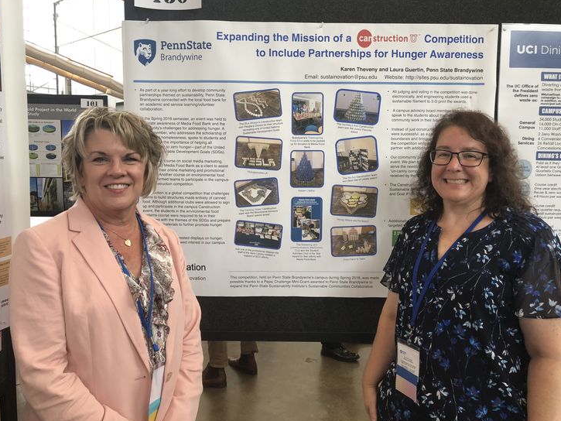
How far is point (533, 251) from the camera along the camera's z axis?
3.51 ft

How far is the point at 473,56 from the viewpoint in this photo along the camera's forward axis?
164 cm

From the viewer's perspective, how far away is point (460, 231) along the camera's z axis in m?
1.22

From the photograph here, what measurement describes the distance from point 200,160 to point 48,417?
1044mm

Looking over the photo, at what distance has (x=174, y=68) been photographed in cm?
164

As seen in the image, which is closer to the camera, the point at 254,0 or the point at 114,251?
the point at 114,251

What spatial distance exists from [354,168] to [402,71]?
46cm

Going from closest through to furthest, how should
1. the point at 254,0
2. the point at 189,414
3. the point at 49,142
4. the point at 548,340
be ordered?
the point at 548,340, the point at 189,414, the point at 254,0, the point at 49,142

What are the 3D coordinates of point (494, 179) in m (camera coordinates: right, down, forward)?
(0.68, -0.10, 1.22)

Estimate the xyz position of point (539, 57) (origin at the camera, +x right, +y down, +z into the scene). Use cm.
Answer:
(112, -66, 164)

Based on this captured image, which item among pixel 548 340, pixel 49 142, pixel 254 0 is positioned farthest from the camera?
pixel 49 142

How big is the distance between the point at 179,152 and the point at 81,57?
11.0 m

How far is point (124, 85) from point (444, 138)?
134 cm

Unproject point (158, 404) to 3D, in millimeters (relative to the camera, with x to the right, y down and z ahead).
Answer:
(-385, 610, 1209)

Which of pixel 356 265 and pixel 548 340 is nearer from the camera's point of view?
pixel 548 340

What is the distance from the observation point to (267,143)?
5.50ft

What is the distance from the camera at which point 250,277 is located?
173 cm

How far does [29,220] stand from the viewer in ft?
5.29

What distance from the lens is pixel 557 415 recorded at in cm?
107

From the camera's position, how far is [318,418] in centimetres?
260

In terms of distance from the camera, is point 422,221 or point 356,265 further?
point 356,265

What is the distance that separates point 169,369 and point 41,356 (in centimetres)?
36

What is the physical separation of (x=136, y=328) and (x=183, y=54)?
1.13 m
